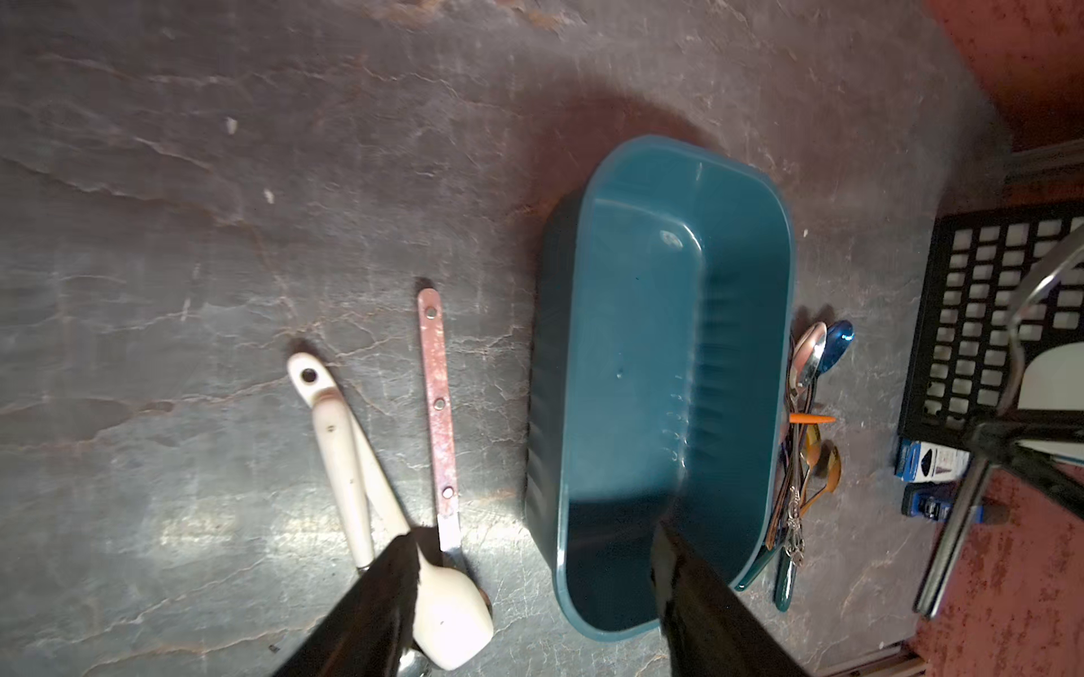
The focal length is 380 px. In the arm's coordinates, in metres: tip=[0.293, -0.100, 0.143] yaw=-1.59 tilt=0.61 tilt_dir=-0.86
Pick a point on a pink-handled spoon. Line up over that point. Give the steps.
Pink-handled spoon: at (436, 410)
Where the gripper would land: (433, 421)
Error right in the picture ≈ 0.002 m
Error up in the picture ≈ 0.006 m
Picture right, in the arm's axes = (cos(yaw), sin(yaw)) = (cos(-1.59), sin(-1.59)) = (-0.019, -1.000)
Picture up, in the arm's axes = (-sin(yaw), cos(yaw)) = (1.000, -0.019)
Move = error right × picture right + error up × picture up = 0.002 × (-0.019, -1.000) + 0.006 × (1.000, -0.019) = (0.006, -0.002) m
Target = tip + move = (0.293, -0.100) + (0.006, -0.002) = (0.299, -0.102) m
Distance to move = √(0.006² + (-0.002)²) = 0.006 m
Already lined up (within 0.02 m)? 0.006 < 0.02, so yes
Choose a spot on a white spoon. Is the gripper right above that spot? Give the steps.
White spoon: at (453, 610)
Where the gripper would land: (433, 421)
Error right in the picture ≈ 0.005 m
Error up in the picture ≈ -0.091 m
Picture right, in the arm's axes = (cos(yaw), sin(yaw)) = (cos(-1.59), sin(-1.59)) = (-0.019, -1.000)
Picture up, in the arm's axes = (-sin(yaw), cos(yaw)) = (1.000, -0.019)
Move = error right × picture right + error up × picture up = 0.005 × (-0.019, -1.000) + (-0.091) × (1.000, -0.019) = (-0.091, -0.003) m
Target = tip + move = (0.293, -0.100) + (-0.091, -0.003) = (0.202, -0.103) m
Distance to move = √((-0.091)² + (-0.003)²) = 0.091 m
Lined up (within 0.02 m)? 0.091 ≥ 0.02, so no
